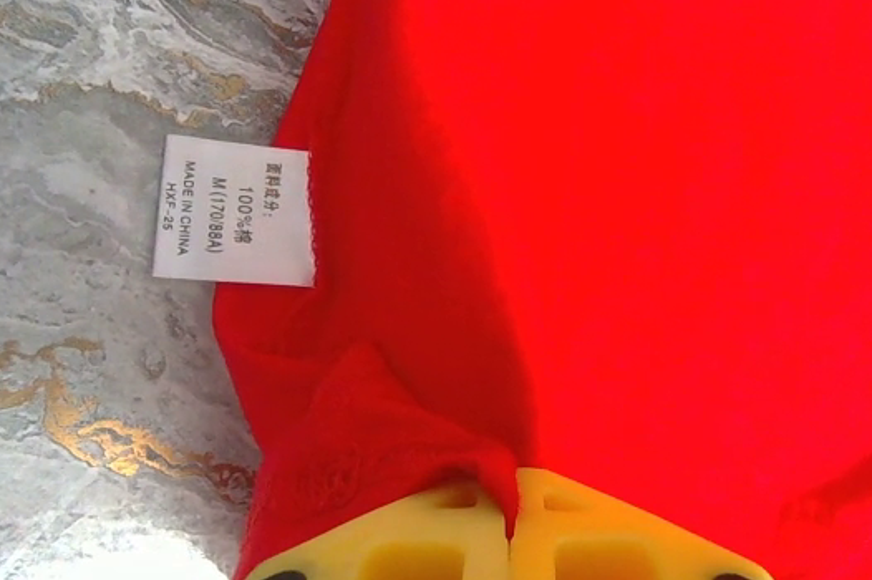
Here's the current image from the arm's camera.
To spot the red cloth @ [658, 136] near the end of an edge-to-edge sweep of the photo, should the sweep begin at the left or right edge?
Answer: left
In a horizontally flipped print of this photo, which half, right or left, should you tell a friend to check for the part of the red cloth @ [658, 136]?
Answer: left
